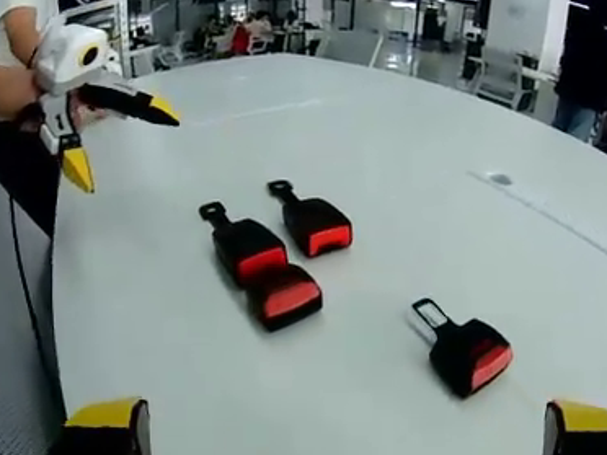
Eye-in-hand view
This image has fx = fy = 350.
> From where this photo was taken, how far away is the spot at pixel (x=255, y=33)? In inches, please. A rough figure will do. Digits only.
191
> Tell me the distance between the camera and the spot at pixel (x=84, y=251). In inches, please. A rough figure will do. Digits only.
14
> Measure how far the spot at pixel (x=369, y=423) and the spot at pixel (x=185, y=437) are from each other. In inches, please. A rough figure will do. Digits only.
5
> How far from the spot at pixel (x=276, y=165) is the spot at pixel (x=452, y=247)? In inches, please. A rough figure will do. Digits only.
11
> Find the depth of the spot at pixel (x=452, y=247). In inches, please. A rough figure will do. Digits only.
14
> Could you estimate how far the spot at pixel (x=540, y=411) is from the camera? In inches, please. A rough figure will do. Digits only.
8
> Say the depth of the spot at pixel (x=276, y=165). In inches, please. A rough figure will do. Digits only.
21
